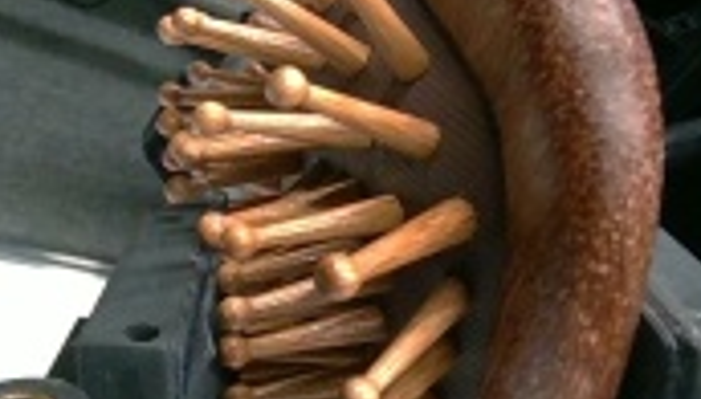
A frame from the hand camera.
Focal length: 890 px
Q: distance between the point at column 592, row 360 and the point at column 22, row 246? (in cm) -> About 137.1 cm.
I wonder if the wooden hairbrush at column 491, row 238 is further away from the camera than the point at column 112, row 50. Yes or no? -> no
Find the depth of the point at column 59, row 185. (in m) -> It's 1.491 m away.
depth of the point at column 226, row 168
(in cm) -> Its depth is about 9.6 cm.
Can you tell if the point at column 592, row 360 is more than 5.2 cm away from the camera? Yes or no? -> yes
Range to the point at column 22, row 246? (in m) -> The point at column 22, row 246 sits about 1.342 m away.
